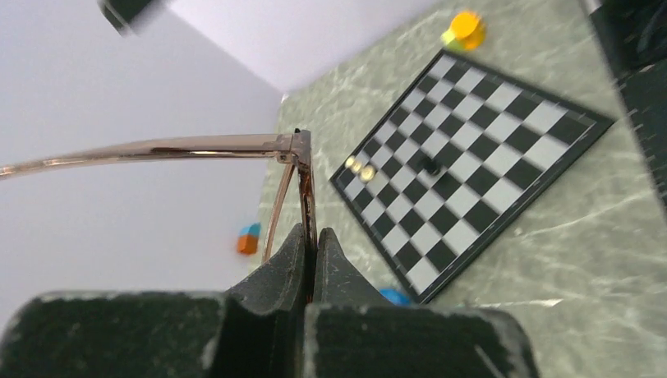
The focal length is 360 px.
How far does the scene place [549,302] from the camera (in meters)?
0.38

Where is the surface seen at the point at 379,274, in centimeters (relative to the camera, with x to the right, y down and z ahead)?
(7.0, 13.1, 54.6)

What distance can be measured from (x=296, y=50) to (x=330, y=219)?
1.563 ft

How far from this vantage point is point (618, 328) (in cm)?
33.2

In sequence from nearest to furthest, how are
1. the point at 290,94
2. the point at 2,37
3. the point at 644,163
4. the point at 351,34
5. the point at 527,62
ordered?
the point at 644,163 → the point at 527,62 → the point at 2,37 → the point at 351,34 → the point at 290,94

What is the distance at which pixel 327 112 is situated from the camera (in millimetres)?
832

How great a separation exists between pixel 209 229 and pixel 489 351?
30.90 inches

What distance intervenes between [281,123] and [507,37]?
58.2 centimetres

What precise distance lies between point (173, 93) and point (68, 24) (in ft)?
0.69

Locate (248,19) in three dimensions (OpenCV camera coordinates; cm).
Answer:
(-20.0, -39.9, 83.2)

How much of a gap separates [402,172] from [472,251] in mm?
178

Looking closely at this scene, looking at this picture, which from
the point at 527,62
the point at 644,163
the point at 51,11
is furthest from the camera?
the point at 51,11

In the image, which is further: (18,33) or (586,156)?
(18,33)

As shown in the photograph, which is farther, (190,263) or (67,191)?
(190,263)

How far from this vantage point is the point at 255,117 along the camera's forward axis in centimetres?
94.2

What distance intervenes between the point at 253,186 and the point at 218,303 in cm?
86.7

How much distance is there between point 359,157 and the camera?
0.66 m

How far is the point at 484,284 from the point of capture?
43.3 centimetres

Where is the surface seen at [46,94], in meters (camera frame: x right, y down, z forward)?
(-0.488, -0.161, 0.596)

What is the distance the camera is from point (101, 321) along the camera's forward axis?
0.106 feet

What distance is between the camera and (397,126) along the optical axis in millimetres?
619

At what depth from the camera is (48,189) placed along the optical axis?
1.850 feet
